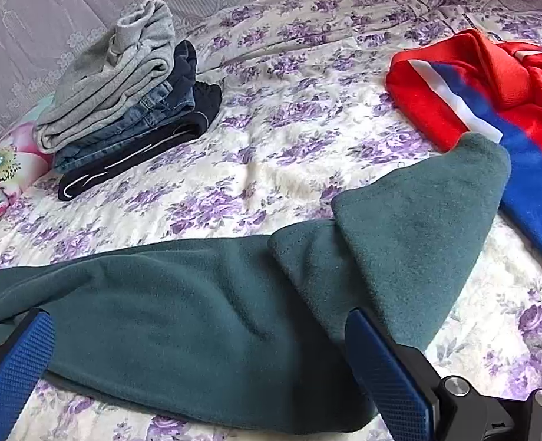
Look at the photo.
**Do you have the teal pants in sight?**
yes

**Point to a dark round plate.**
not in view

